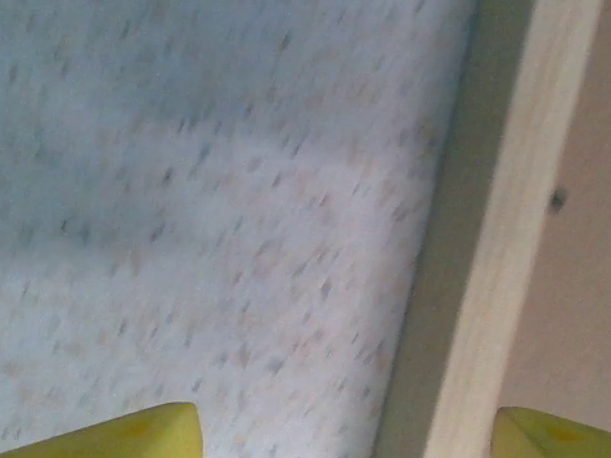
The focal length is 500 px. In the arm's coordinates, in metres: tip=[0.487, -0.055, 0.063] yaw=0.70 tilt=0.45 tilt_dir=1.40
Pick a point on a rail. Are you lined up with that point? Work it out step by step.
Rail: pixel (525, 198)
Where the gripper would land: (286, 343)
Error right in the image ≈ 0.054 m
Error up in the image ≈ 0.041 m
Image right, in the arm's axes = (cos(yaw), sin(yaw)) = (cos(0.70), sin(0.70)) = (0.765, 0.644)
Image up, in the arm's axes = (-sin(yaw), cos(yaw)) = (-0.644, 0.765)
Move = error right * image right + error up * image up = 0.054 * (0.765, 0.644) + 0.041 * (-0.644, 0.765) = (0.015, 0.066) m
Goal = tip + move = (0.487, -0.055) + (0.015, 0.066) = (0.502, 0.011) m
Length of the move = sqrt(0.015^2 + 0.066^2) = 0.068 m
Lined up (within 0.02 m)? 0.068 >= 0.02, so no
